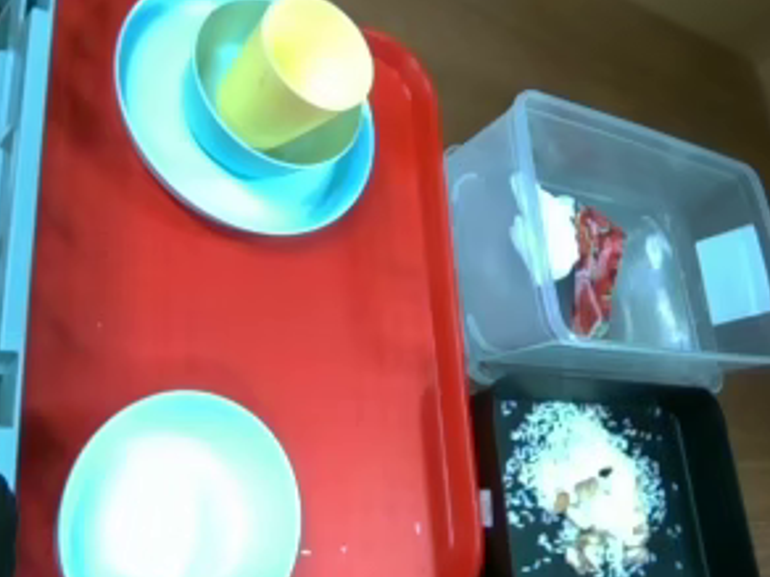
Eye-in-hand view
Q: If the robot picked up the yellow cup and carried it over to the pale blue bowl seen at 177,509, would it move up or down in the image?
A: down
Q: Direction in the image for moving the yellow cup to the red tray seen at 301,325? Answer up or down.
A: down
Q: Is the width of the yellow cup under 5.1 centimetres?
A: No.
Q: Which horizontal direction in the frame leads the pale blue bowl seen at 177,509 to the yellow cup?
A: right
